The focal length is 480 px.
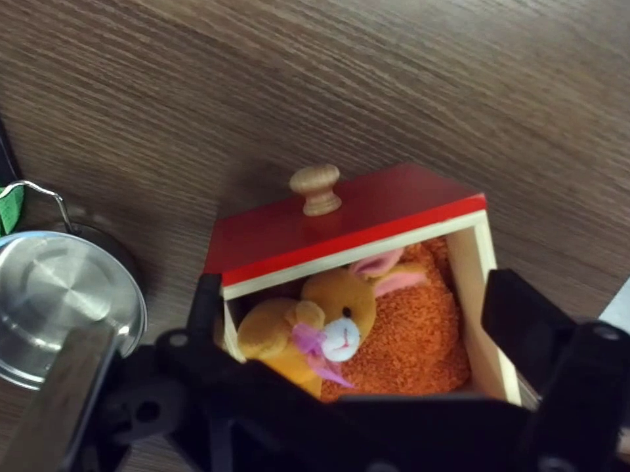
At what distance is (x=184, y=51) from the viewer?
239 millimetres

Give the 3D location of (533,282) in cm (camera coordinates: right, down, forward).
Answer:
(13.7, 2.9, 31.6)

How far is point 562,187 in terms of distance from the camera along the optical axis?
295 mm

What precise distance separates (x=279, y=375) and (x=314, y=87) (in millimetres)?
191

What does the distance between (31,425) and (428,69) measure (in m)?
0.24

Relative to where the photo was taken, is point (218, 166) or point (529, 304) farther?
point (218, 166)

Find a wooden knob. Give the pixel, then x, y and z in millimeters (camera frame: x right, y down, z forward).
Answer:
(318,183), at (1, -23, 217)

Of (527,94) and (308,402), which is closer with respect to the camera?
(308,402)

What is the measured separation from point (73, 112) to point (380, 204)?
0.17 metres

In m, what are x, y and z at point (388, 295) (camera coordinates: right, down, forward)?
(0.032, 0.026, 0.213)

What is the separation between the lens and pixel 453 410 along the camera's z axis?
100 millimetres

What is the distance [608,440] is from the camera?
0.279 feet

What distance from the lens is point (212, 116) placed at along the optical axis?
0.831 ft

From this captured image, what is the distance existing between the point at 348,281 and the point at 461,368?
81 millimetres

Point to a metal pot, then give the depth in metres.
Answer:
(39, 282), 0.276 metres

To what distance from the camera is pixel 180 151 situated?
0.846ft

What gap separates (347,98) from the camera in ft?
0.85

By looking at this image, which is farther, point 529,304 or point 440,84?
point 440,84

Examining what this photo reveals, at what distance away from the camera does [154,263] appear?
281 millimetres
